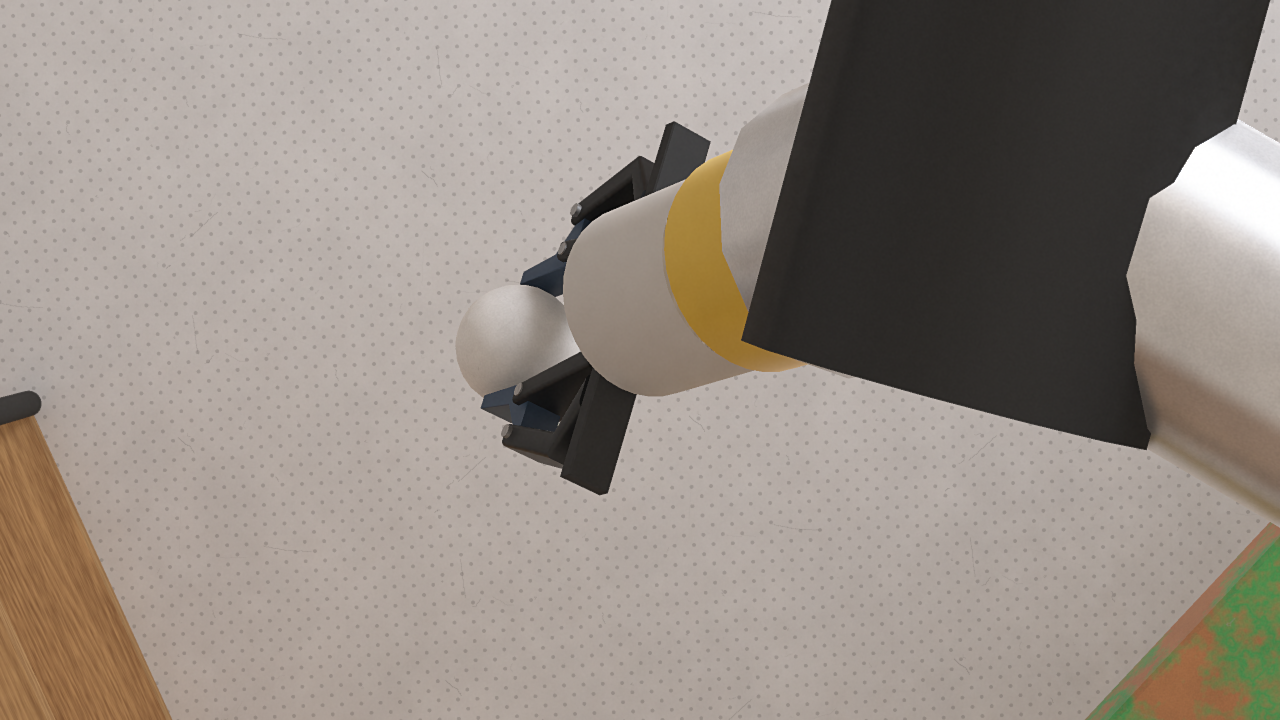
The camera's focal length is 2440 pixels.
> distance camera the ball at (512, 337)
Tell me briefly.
In camera coordinates, the ball at (512, 337) has a depth of 82 cm.
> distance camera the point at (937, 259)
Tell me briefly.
In camera coordinates, the point at (937, 259) has a depth of 58 cm.
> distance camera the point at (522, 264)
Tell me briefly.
In camera coordinates, the point at (522, 264) has a depth of 175 cm.
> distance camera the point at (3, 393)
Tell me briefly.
In camera coordinates, the point at (3, 393) has a depth of 175 cm.
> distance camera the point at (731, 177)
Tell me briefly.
In camera coordinates, the point at (731, 177) has a depth of 67 cm.
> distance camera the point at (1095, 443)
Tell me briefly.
In camera coordinates, the point at (1095, 443) has a depth of 175 cm.
